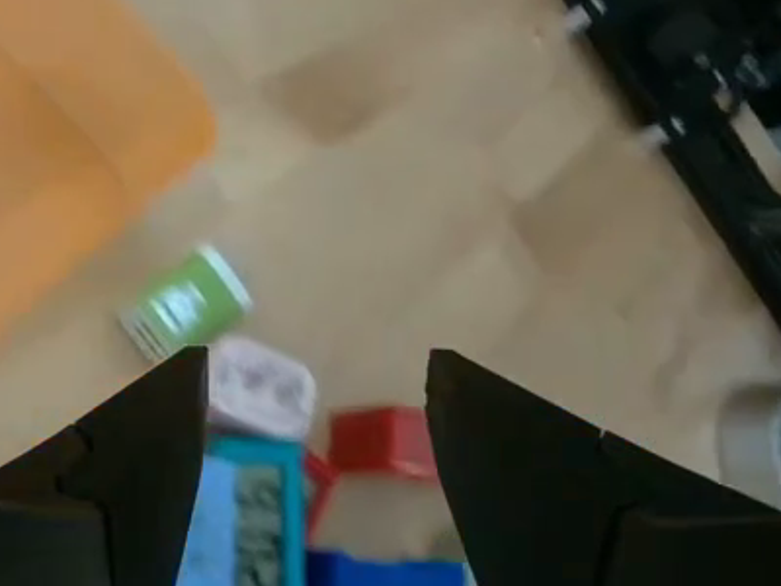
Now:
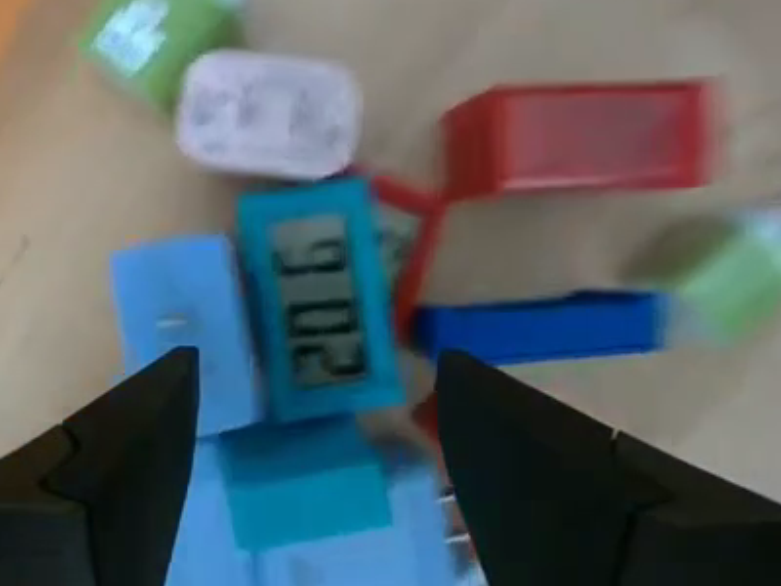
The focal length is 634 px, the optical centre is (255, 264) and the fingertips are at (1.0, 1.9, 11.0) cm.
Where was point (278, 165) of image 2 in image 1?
[266, 423]
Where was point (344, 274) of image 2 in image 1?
[277, 515]
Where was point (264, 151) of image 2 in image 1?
[259, 412]
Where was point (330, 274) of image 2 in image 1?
[269, 512]
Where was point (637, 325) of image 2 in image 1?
out of view
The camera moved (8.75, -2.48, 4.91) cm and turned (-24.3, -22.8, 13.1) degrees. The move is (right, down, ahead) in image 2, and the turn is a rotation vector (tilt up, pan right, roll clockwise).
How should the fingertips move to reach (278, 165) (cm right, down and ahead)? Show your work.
Same point in image 1: (266, 423)
Lens distortion: small
Without the rotation = (266, 423) rotated by (24.3, 22.8, -13.1) degrees = (542, 111)
Shift in x = 542 - 278 = 264 px
Pixels from centre = 542 - 255 = 287 px
Depth = (focal length · move right - pixels from centre · move ahead) / shift = (634 · 8.75 - 287 · 4.91) / 264 = (5547.5 - 1409.17) / 264 = 4138.33 / 264 = 15.7 cm
Right of the camera = (x - centre x) · depth / focal length = (278 - 255) · 15.7 / 634 = 0.6 cm
Down from the camera = (y - centre y) · depth / focal length = (165 - 264) · 15.7 / 634 = -2.5 cm
Offset = (right, down, depth) - fingertips = (0.6, -2.5, 15.7) - (1.0, 1.9, 11.0) = (-0.4, -4.4, 4.7) cm
Between the fingers? no
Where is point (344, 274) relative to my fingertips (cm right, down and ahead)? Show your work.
Same point in image 1: (277, 515)
Lens distortion: small
Without the rotation = (277, 515) rotated by (24.3, 22.8, -13.1) degrees = (567, 202)
Shift in x = 567 - 344 = 223 px
Pixels from centre = 567 - 255 = 312 px
Depth = (focal length · move right - pixels from centre · move ahead) / shift = (634 · 8.75 - 312 · 4.91) / 223 = (5547.5 - 1531.92) / 223 = 4015.58 / 223 = 18.0 cm
Right of the camera = (x - centre x) · depth / focal length = (344 - 255) · 18.0 / 634 = 2.5 cm
Down from the camera = (y - centre y) · depth / focal length = (274 - 264) · 18.0 / 634 = 0.3 cm
Offset = (right, down, depth) - fingertips = (2.5, 0.3, 18.0) - (1.0, 1.9, 11.0) = (1.5, -1.6, 7.0) cm
Between the fingers? no
